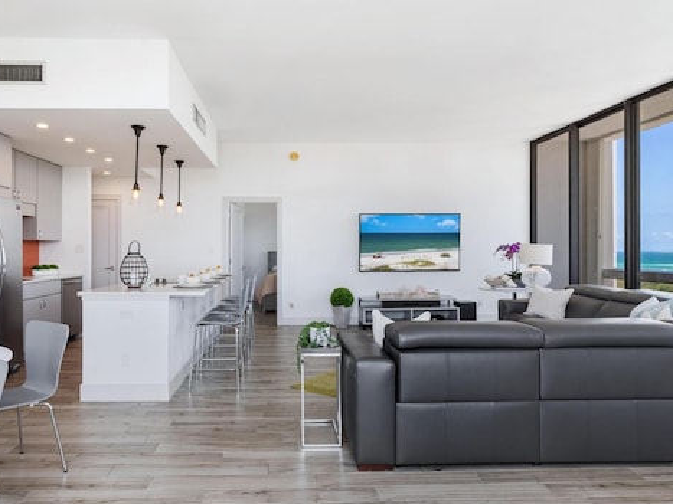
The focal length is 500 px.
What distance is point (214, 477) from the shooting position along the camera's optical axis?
8.91 ft

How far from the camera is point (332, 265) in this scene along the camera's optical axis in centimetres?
788

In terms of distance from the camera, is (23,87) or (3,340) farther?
(3,340)

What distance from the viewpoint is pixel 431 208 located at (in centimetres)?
806

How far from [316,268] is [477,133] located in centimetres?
311

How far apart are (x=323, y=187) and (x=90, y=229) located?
3.46 meters

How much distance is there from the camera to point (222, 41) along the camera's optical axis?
149 inches

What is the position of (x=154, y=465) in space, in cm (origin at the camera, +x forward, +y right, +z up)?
(283, -105, -123)

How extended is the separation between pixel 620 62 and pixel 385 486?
4151mm

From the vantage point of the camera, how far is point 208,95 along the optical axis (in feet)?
17.1

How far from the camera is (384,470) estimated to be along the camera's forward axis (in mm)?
2875

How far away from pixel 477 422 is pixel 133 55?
3492 millimetres

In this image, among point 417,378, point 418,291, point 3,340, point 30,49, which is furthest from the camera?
point 418,291

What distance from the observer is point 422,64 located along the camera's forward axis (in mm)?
4474

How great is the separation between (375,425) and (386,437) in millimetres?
90

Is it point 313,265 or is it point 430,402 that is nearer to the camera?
point 430,402

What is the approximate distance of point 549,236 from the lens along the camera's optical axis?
7.77 metres

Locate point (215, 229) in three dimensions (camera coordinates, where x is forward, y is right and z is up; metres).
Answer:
(7.69, -1.90, 0.35)

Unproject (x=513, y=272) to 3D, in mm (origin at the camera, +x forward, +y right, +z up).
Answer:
(6653, 2249, -263)

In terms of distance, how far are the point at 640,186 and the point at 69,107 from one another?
5.65 m

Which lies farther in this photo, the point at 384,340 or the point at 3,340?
the point at 3,340

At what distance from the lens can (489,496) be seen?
2.62m

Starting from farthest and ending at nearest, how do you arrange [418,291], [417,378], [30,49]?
[418,291], [30,49], [417,378]
